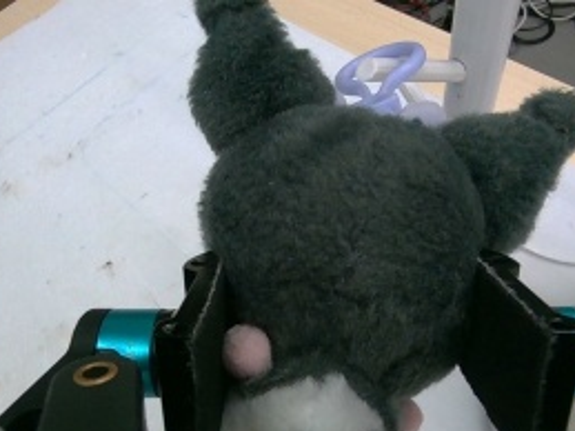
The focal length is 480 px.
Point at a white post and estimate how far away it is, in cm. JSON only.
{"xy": [489, 21], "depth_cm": 15.0}
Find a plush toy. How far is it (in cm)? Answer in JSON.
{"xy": [358, 201], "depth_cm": 8.6}
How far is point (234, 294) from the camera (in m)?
0.093
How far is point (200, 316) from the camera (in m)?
0.077
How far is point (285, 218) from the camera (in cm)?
8.6
